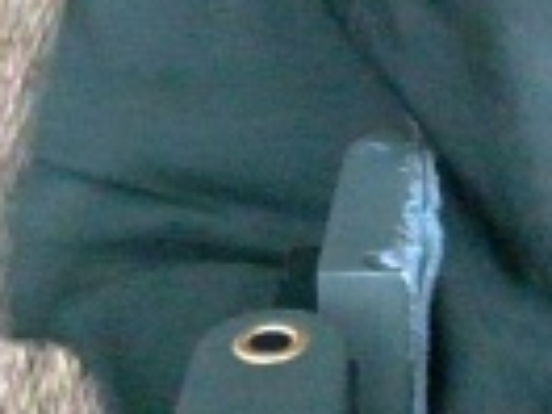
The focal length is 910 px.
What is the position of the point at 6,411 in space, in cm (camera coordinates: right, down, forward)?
(-5.5, 4.3, 20.7)

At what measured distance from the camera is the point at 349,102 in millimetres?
122

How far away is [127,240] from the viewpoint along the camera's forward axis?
0.148m

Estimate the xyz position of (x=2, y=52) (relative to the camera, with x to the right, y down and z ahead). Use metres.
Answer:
(-0.059, -0.034, 0.210)

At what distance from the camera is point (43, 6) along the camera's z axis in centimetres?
20.9

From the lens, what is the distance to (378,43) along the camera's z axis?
11.6 cm

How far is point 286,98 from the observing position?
128 mm

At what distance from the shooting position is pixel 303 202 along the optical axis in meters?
0.125

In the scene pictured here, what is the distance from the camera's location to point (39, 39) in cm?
20.9

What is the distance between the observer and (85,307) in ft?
0.503

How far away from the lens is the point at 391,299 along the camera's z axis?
0.073 meters
